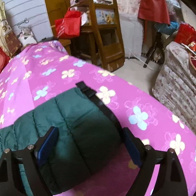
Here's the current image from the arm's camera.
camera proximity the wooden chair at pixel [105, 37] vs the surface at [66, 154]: surface at [66, 154]
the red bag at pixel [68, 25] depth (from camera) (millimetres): 581
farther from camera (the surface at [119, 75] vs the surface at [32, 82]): surface at [119, 75]
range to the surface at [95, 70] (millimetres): 229
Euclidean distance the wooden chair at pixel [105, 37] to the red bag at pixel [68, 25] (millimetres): 394
